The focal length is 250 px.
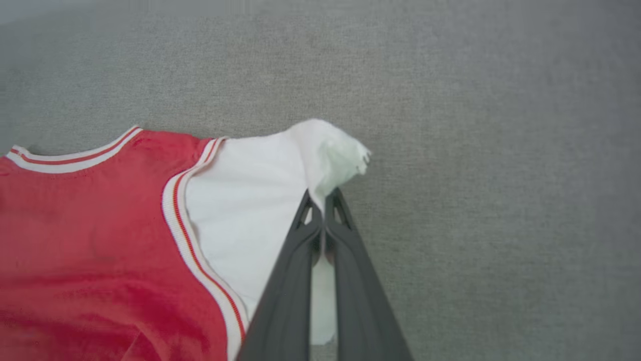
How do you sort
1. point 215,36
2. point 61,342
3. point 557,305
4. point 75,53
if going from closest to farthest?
point 557,305
point 61,342
point 215,36
point 75,53

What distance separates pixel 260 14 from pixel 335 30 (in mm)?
79

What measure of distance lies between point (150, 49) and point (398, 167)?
264 millimetres

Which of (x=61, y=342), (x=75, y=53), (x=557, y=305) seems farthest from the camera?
(x=75, y=53)

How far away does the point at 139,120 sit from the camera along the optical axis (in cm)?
21.2

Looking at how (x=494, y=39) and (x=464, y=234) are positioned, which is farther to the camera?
(x=494, y=39)

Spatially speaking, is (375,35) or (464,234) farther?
(375,35)

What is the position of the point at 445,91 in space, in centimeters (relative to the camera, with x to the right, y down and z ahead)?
(9.5, -6.5, 18.3)

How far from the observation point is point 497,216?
156mm

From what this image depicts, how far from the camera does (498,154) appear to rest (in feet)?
0.545

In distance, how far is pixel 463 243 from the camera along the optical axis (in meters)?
0.154

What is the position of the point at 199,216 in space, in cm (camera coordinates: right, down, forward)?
(-8.6, 2.7, 17.3)

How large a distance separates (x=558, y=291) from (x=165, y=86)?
0.333 m

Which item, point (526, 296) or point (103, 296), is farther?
point (103, 296)

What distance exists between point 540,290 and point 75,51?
1.556 ft

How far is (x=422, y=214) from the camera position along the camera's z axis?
0.161 metres

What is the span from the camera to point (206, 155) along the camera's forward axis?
18.6 centimetres

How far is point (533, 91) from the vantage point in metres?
0.176

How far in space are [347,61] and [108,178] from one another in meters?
0.221

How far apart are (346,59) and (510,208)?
162 millimetres

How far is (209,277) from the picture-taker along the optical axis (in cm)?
16.5

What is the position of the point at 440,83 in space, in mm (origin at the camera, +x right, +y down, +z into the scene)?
(93, -72, 185)

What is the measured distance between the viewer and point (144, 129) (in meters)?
0.208
